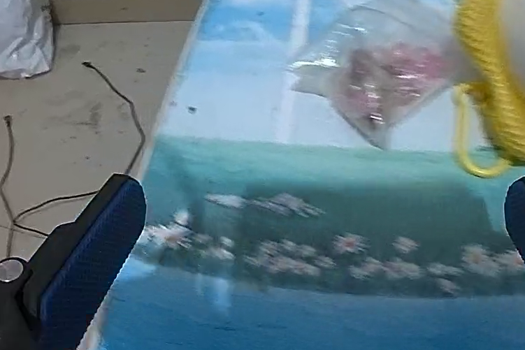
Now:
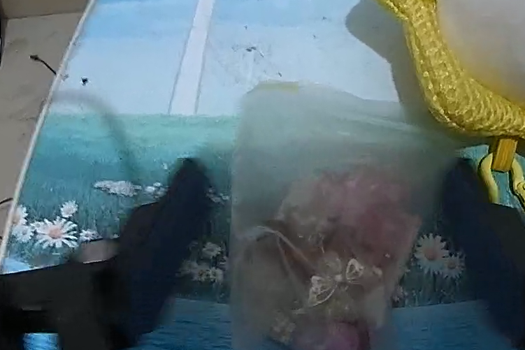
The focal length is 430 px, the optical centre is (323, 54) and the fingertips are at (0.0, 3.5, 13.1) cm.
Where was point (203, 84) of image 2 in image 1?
[296, 117]
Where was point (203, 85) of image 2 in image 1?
[296, 118]
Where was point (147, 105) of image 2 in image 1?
[248, 133]
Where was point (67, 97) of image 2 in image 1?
[176, 122]
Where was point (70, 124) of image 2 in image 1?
[180, 145]
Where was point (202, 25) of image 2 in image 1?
[293, 66]
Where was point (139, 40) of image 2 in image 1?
[237, 75]
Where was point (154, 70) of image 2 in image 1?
[252, 103]
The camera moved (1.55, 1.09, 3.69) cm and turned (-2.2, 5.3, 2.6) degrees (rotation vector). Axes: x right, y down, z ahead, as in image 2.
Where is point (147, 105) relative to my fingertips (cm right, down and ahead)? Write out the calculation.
Match in image 1: (248, 133)
Lens distortion: too large to triangulate
Estimated depth ≈ 14.4 cm
Right of the camera ≈ -6.3 cm
Down from the camera ≈ 1.8 cm
From the fingertips = (right, down, depth) - fingertips = (-6.3, 1.8, 14.4) - (0.0, 3.5, 13.1) = (-6.3, -1.7, 1.3) cm
Would closing now pinch that exact spot? no
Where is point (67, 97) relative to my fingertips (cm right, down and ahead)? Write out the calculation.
Match in image 1: (176, 122)
Lens distortion: too large to triangulate
Estimated depth ≈ 14.5 cm
Right of the camera ≈ -9.9 cm
Down from the camera ≈ 1.7 cm
From the fingertips = (right, down, depth) - fingertips = (-9.9, 1.7, 14.5) - (0.0, 3.5, 13.1) = (-9.9, -1.8, 1.4) cm
Would closing now pinch that exact spot? no
